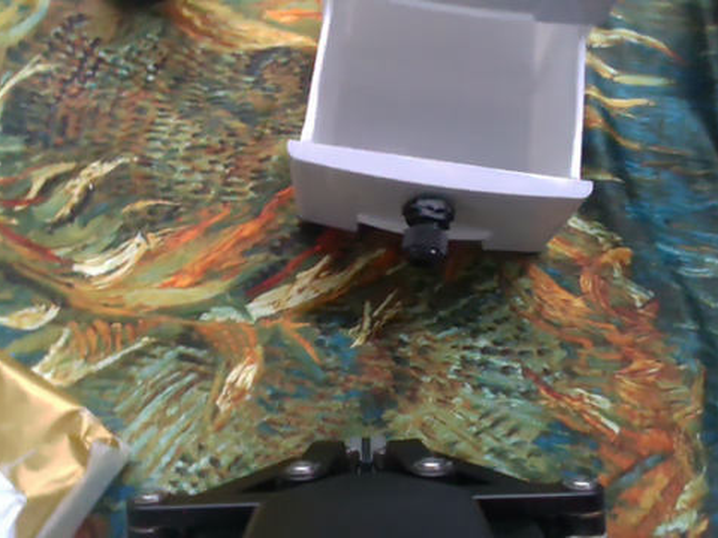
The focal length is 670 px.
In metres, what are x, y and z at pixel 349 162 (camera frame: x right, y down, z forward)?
(-0.005, -0.058, 0.368)

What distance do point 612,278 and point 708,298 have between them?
6.4 cm

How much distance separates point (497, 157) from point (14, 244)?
32.3 cm

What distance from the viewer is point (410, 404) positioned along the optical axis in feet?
1.349

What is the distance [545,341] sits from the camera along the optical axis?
1.407 ft

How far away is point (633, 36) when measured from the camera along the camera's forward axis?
0.516 meters

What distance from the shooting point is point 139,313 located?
0.425 meters

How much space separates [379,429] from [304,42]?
287mm

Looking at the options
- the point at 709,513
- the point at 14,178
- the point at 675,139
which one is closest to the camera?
the point at 709,513

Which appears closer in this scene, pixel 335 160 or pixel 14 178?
pixel 335 160

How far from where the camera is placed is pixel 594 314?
43.7cm

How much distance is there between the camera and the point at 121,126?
0.471m

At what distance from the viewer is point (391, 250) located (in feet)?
1.465

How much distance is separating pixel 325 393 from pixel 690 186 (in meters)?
0.294

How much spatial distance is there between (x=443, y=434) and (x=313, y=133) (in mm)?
193

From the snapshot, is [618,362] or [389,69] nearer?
[618,362]

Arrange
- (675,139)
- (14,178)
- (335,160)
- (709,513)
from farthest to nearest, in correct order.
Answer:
(675,139) > (14,178) > (709,513) > (335,160)

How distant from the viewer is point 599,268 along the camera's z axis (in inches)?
17.65

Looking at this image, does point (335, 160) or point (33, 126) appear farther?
point (33, 126)

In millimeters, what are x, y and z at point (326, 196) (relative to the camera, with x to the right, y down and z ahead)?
(-19, -44, 406)

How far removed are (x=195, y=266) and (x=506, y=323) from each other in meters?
0.203

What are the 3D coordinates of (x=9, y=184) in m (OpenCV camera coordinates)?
(-0.229, -0.055, 0.452)

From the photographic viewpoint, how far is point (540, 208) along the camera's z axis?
1.254 feet
